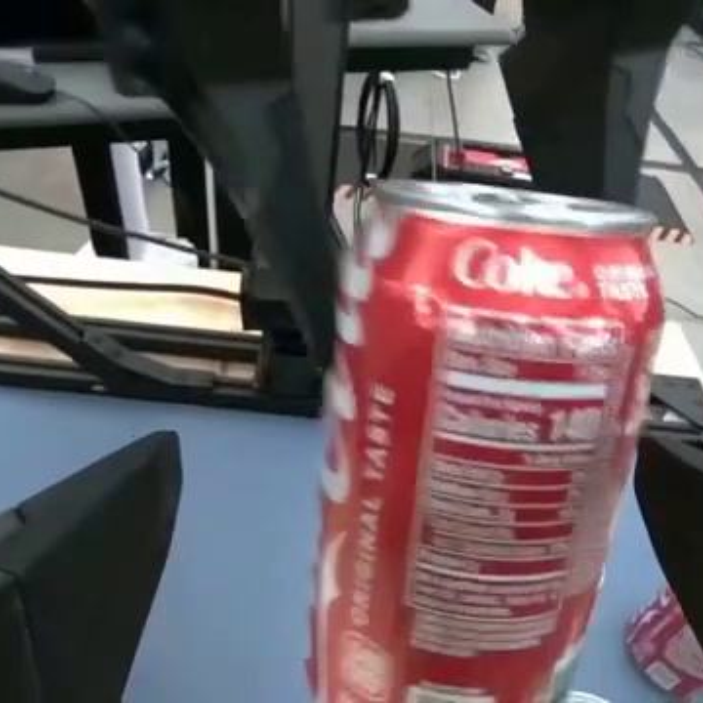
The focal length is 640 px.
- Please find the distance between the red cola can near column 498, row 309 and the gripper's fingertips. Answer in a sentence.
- The distance from the fingertips to the red cola can near column 498, row 309 is 3.0 cm.
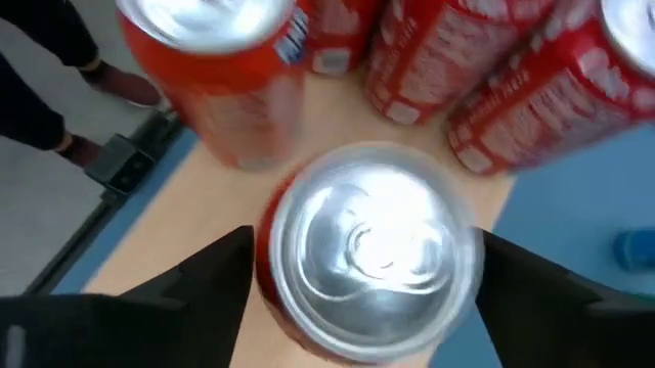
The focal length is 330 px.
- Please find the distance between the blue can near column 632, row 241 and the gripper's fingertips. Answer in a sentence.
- The distance from the fingertips to the blue can near column 632, row 241 is 42.5 cm.
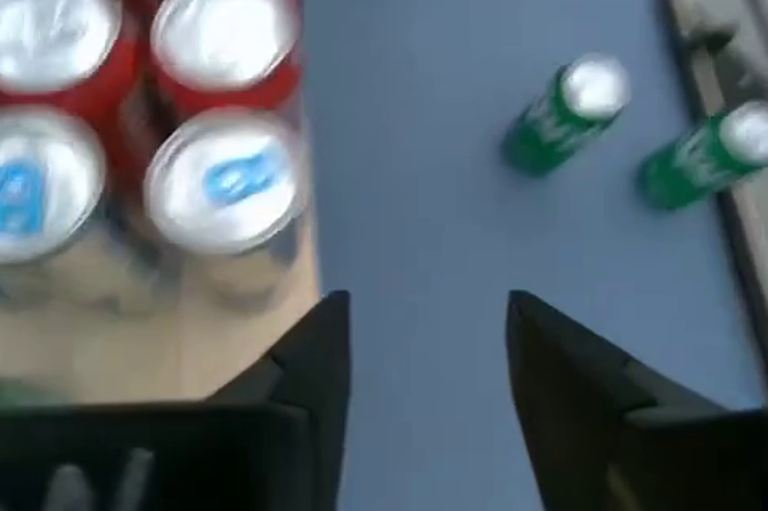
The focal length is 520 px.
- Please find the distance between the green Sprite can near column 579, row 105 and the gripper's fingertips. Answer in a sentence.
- The distance from the fingertips to the green Sprite can near column 579, row 105 is 36.2 cm.
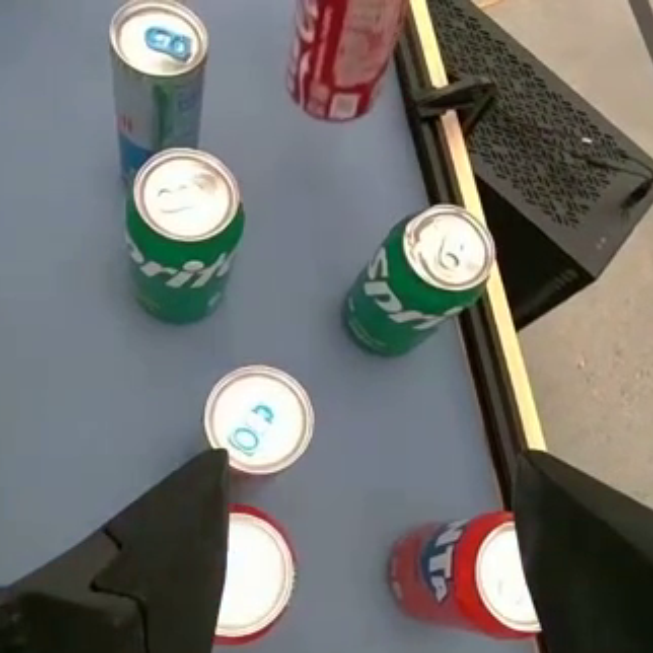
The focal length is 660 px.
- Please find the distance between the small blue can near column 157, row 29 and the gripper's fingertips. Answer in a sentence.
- The distance from the fingertips to the small blue can near column 157, row 29 is 33.5 cm.
